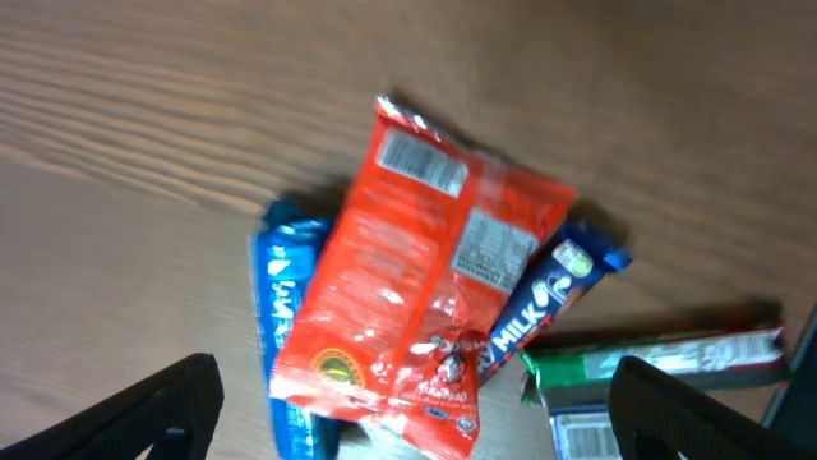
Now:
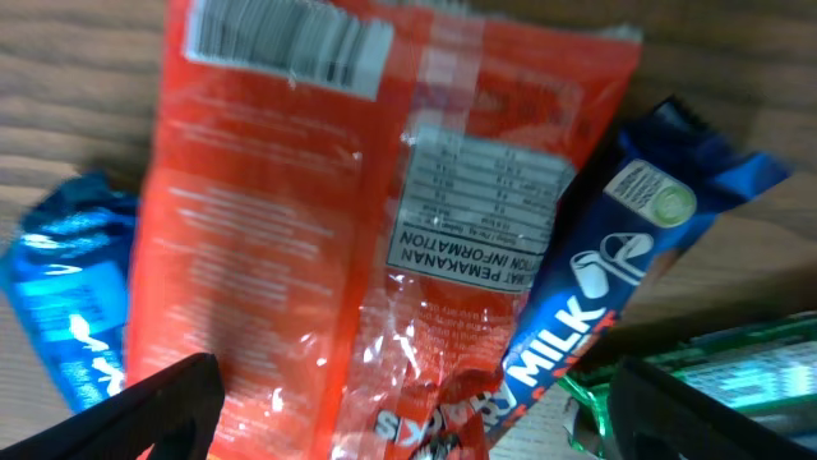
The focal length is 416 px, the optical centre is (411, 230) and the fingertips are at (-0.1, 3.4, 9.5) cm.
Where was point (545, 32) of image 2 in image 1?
[534, 178]
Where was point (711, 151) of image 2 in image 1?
[602, 245]
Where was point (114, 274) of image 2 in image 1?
[310, 252]
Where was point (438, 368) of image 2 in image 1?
[463, 318]
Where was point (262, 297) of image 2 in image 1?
[389, 273]
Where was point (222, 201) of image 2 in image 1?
[380, 227]
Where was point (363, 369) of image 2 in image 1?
[429, 313]
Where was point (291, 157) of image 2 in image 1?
[416, 214]
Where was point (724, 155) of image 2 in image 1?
[606, 247]
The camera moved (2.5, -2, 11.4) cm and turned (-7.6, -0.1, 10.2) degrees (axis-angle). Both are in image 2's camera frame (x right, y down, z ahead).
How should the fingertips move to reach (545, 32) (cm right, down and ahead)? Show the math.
Same point in image 1: (534, 178)
Lens distortion: small
With the camera's turn undone = (534, 178) rotated by (7.6, 0.1, -10.2) degrees = (522, 99)
Shift in y = 99 - 32 = 67 px
Pixels from centre = 99 - 230 = -131 px
Depth = (focal length × move down - pixels from centre × move ahead) / shift = (416 × (-2) - (-131) × 11.4) / 67 = (-832 - (-1493.4)) / 67 = 661.4 / 67 = 9.9 cm
Right of the camera = (x - centre x) × depth / focal length = (545 - 411) × 9.9 / 416 = 3.2 cm
Down from the camera = (y - centre y) × depth / focal length = (32 - 230) × 9.9 / 416 = -4.7 cm
From the fingertips = (right, down, depth) - fingertips = (3.2, -4.7, 9.9) - (-0.1, 3.4, 9.5) = (3.3, -8.1, 0.4) cm
Between the fingers? no
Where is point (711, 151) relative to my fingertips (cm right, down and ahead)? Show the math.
Same point in image 1: (602, 245)
Lens distortion: small
With the camera's turn undone = (602, 245) rotated by (7.6, 0.1, -10.2) degrees = (599, 155)
Shift in x = 599 - 711 = -112 px
Pixels from centre = 599 - 411 = 188 px
Depth = (focal length × move right - pixels from centre × move ahead) / shift = (416 × 2.5 - 188 × 11.4) / (-112) = (1040 - 2143.2) / (-112) = -1103.2 / (-112) = 9.8 cm
Right of the camera = (x - centre x) × depth / focal length = (711 - 411) × 9.8 / 416 = 7.1 cm
Down from the camera = (y - centre y) × depth / focal length = (151 - 230) × 9.8 / 416 = -1.9 cm
From the fingertips = (right, down, depth) - fingertips = (7.1, -1.9, 9.8) - (-0.1, 3.4, 9.5) = (7.2, -5.3, 0.3) cm
Between the fingers? no
